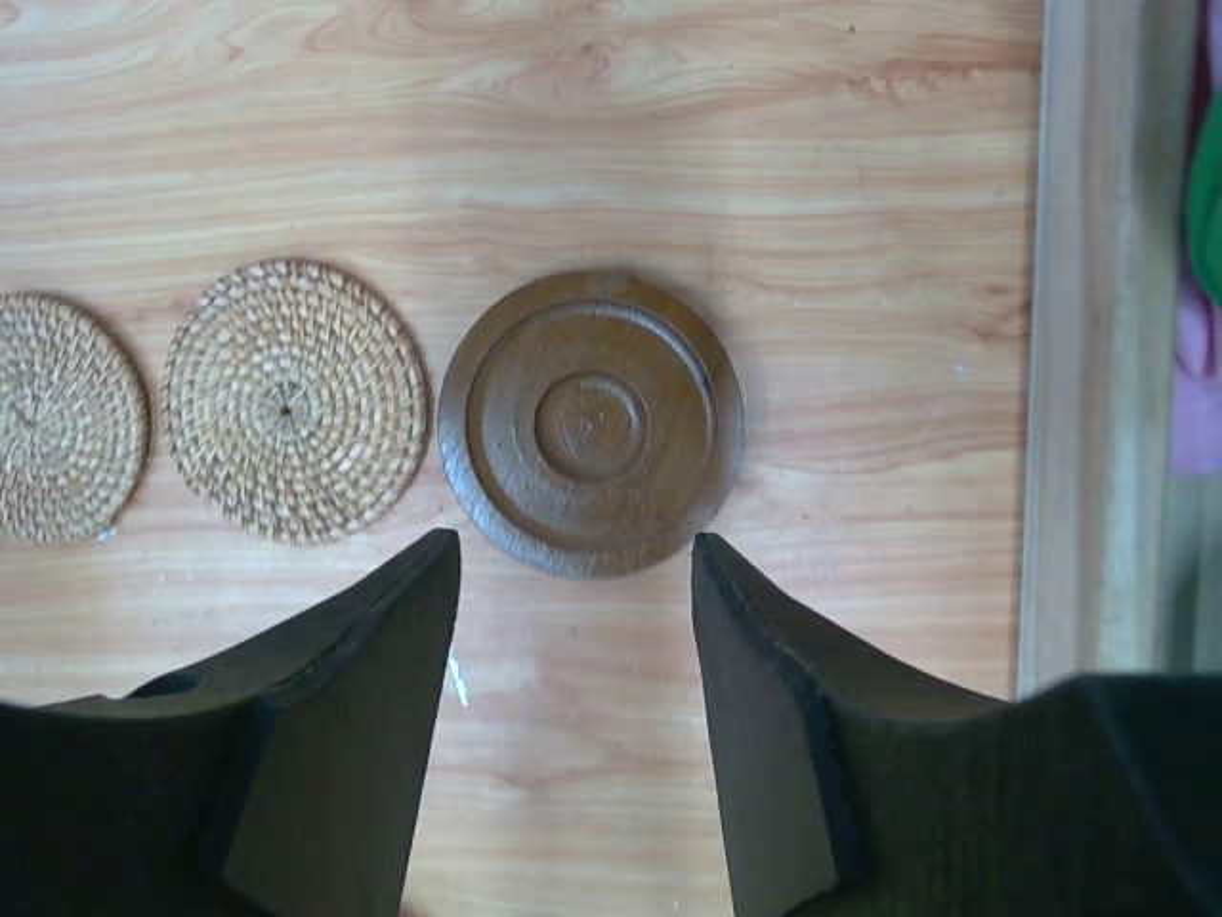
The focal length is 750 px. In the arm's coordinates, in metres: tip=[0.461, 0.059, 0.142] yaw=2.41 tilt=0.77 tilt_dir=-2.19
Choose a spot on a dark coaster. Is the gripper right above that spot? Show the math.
Dark coaster: pixel (592, 419)
Spot straight below the gripper: (624, 475)
Gap right in the image ≈ -0.012 m
Gap up in the image ≈ 0.020 m
Image right, in the arm's axes = (cos(yaw), sin(yaw)) = (cos(2.41), sin(2.41)) = (-0.744, 0.668)
Image up, in the arm's axes = (-sin(yaw), cos(yaw)) = (-0.668, -0.744)
Move = gap right · image right + gap up · image up = -0.012 · (-0.744, 0.668) + 0.020 · (-0.668, -0.744) = (-0.004, -0.023) m
Target = tip + move = (0.461, 0.059) + (-0.004, -0.023) = (0.457, 0.036) m
Length of the move = √((-0.004)² + (-0.023)²) = 0.023 m
Lined up (within 0.02 m)? 0.023 ≥ 0.02, so no
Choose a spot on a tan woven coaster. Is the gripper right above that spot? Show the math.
Tan woven coaster: pixel (294, 373)
Spot straight below the gripper: (624, 475)
Gap right in the image ≈ -0.125 m
Gap up in the image ≈ 0.037 m
Image right, in the arm's axes = (cos(yaw), sin(yaw)) = (cos(2.41), sin(2.41)) = (-0.744, 0.668)
Image up, in the arm's axes = (-sin(yaw), cos(yaw)) = (-0.668, -0.744)
Move = gap right · image right + gap up · image up = -0.125 · (-0.744, 0.668) + 0.037 · (-0.668, -0.744) = (0.068, -0.111) m
Target = tip + move = (0.461, 0.059) + (0.068, -0.111) = (0.529, -0.052) m
Length of the move = √(0.068² + (-0.111)²) = 0.130 m
Lined up (within 0.02 m)? 0.130 ≥ 0.02, so no
